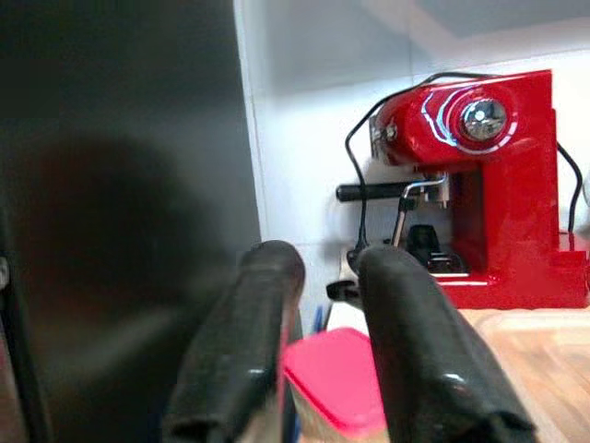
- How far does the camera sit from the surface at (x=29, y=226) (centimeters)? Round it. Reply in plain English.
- Seen from the camera, the surface at (x=29, y=226) lies at a depth of 21 cm.
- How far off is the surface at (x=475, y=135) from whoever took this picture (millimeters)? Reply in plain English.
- Measured from the camera, the surface at (x=475, y=135) is 431 mm away.
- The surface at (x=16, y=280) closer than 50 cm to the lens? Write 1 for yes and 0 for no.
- 1
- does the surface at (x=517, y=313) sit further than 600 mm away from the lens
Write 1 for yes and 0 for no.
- 0
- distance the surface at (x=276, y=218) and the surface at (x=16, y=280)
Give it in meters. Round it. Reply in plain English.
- Taking depth into account, the surface at (x=276, y=218) and the surface at (x=16, y=280) are 0.54 m apart.
